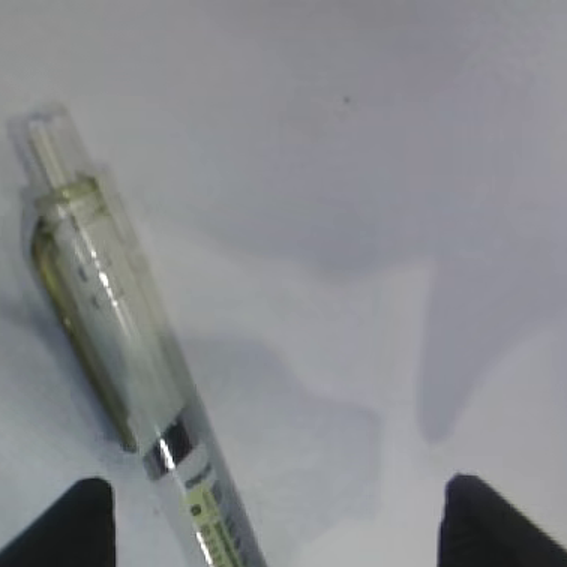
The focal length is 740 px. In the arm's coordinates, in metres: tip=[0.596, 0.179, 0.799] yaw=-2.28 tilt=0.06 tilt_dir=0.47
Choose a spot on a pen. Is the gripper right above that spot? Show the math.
Pen: pixel (87, 254)
Where the gripper would land: (281, 467)
Offset right in the picture ~ -0.031 m
Offset up in the picture ~ 0.043 m
Picture right, in the arm's axes = (cos(yaw), sin(yaw)) = (cos(-2.28), sin(-2.28)) = (-0.651, -0.759)
Picture up, in the arm's axes = (-sin(yaw), cos(yaw)) = (0.759, -0.651)
Move = offset right * picture right + offset up * picture up = -0.031 * (-0.651, -0.759) + 0.043 * (0.759, -0.651) = (0.053, -0.004) m
Goal = tip + move = (0.596, 0.179) + (0.053, -0.004) = (0.649, 0.175) m
Length of the move = sqrt(0.053**2 + (-0.004)**2) = 0.053 m
Lined up (within 0.02 m)? 0.053 >= 0.02, so no
